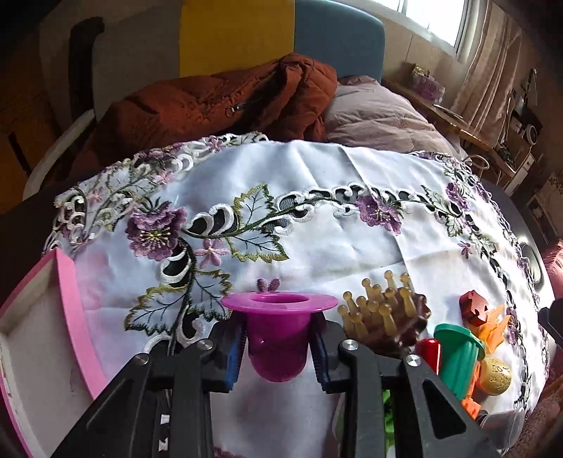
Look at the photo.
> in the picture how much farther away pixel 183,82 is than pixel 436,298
283 mm
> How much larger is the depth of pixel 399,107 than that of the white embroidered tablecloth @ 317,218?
201 mm
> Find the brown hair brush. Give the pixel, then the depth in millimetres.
387,317, 104 mm
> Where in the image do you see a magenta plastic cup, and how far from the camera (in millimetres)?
277,338, 94 mm
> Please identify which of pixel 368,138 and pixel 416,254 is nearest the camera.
pixel 416,254
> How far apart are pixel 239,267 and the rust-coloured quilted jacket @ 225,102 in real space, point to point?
405 mm
